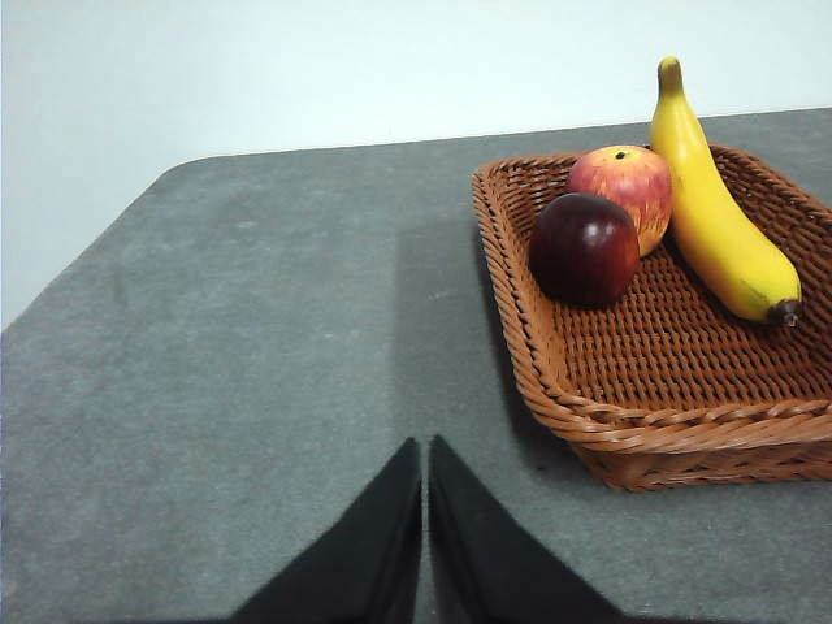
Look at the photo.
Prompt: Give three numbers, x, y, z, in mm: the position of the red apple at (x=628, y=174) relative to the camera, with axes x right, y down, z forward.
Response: 125, -86, 366

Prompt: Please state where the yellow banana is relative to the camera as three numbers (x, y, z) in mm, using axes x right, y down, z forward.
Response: 168, -27, 320

